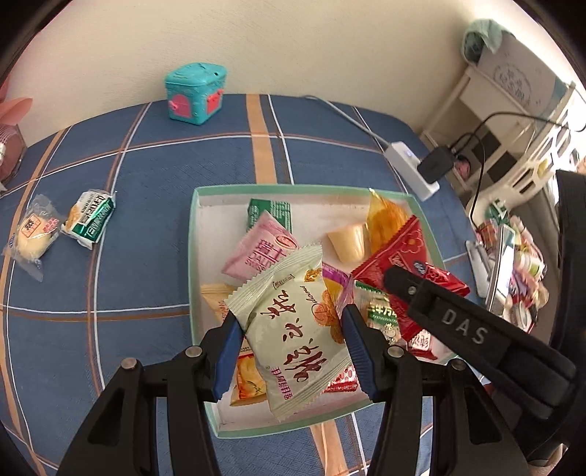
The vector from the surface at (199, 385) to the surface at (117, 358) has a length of 16.6 centimeters.
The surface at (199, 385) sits 6.2 centimeters from the camera.
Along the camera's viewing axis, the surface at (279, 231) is 17.4 centimeters out.
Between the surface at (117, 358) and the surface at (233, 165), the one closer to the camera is the surface at (117, 358).
